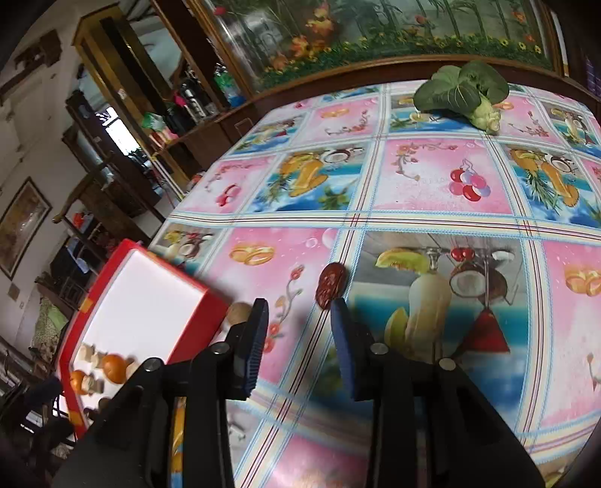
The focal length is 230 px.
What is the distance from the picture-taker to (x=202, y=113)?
1416 mm

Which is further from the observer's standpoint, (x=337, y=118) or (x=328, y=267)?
(x=337, y=118)

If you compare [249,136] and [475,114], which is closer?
[475,114]

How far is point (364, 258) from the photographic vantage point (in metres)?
0.16

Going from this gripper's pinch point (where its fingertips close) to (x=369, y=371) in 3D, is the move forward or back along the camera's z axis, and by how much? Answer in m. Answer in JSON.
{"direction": "back", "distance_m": 0.059}

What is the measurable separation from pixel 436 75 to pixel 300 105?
31.0 centimetres

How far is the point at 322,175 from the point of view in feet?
0.81

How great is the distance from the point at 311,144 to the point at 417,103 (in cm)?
17.0

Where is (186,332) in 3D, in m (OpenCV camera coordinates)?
(-0.080, 0.061, 0.145)

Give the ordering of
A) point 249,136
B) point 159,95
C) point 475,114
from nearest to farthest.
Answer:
point 475,114 < point 249,136 < point 159,95

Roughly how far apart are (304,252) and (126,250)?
0.31 meters

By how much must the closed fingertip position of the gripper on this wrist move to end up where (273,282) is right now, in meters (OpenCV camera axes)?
(-0.020, -0.009, 0.051)

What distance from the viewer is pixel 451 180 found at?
168 mm

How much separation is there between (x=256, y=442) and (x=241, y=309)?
0.302 ft

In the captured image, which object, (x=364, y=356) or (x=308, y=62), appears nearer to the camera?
(x=364, y=356)

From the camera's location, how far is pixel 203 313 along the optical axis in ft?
0.52

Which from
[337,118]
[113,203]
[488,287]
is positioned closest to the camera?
[488,287]

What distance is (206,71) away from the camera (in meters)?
1.07

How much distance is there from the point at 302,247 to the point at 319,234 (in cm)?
1.8

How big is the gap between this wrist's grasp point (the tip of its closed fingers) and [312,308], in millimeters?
25

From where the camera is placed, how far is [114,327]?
0.21 meters

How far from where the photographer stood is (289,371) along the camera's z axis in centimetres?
12.9

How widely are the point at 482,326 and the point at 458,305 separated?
0.069 ft

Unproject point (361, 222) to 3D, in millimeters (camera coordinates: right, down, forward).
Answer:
(52, -20, 181)

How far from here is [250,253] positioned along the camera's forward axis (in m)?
0.21

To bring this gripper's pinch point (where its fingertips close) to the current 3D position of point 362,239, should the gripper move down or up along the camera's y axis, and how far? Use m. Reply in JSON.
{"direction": "up", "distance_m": 0.042}

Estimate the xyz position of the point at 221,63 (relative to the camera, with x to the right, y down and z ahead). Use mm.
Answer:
(-459, -1107, 1003)
